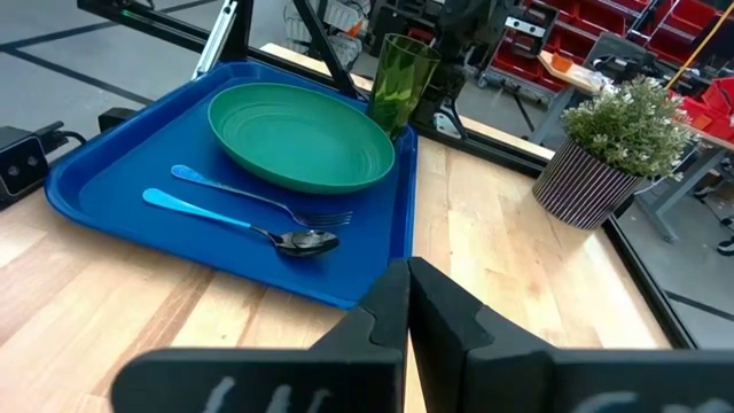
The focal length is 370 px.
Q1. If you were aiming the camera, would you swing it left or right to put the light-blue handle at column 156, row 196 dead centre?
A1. Left

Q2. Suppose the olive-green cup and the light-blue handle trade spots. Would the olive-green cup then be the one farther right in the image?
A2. No

